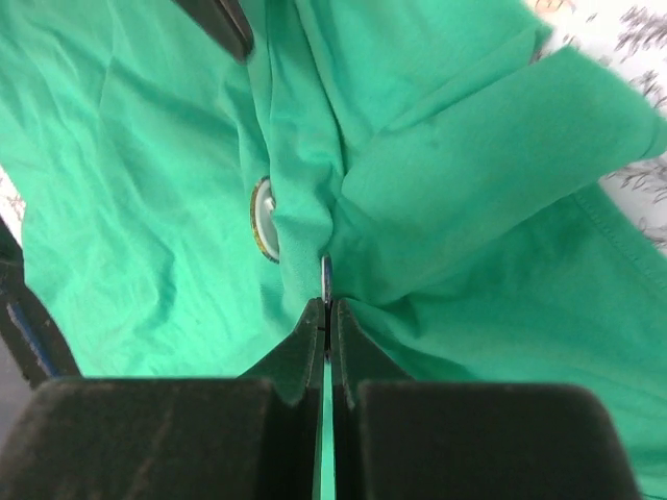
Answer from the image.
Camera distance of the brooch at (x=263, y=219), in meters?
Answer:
0.196
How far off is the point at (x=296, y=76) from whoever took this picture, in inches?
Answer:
7.8
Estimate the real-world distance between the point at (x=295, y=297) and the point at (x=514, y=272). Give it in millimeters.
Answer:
96
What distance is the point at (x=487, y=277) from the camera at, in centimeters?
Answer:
18.3
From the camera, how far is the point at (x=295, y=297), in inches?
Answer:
7.1
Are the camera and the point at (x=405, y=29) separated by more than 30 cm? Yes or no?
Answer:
no
